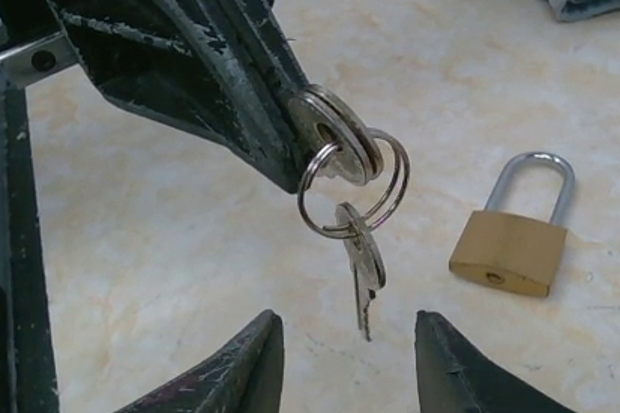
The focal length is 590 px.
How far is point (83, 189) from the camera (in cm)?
44.3
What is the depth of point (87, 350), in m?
0.340
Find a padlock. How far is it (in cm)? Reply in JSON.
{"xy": [509, 253], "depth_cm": 32.5}
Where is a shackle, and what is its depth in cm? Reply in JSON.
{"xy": [533, 158], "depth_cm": 39.9}
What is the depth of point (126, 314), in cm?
35.4
